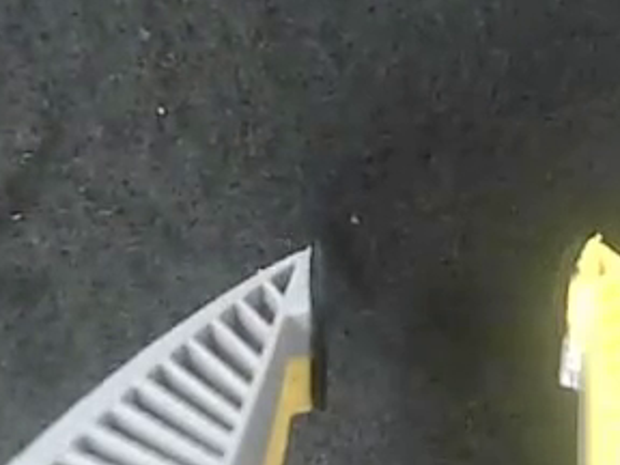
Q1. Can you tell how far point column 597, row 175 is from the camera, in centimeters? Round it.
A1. 14

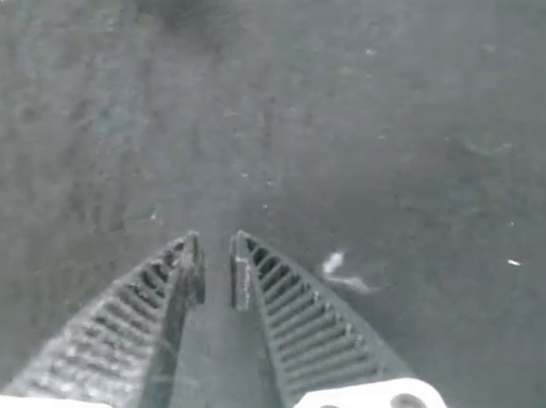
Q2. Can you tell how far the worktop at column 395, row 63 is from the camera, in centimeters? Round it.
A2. 14

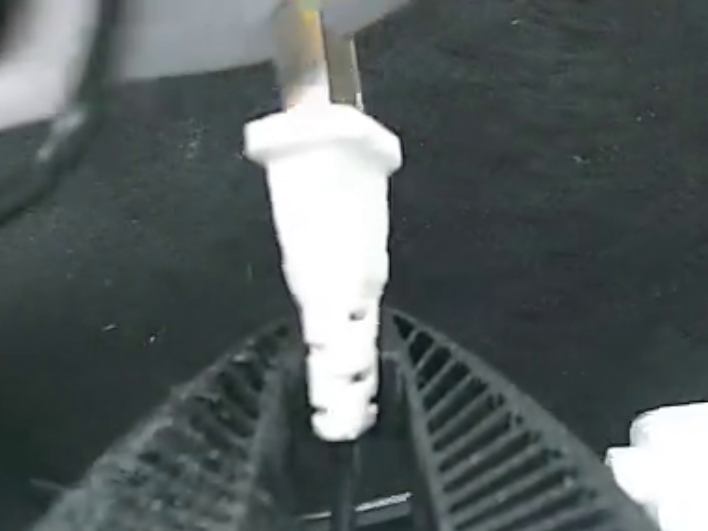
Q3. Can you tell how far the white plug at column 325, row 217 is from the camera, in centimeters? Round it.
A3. 11

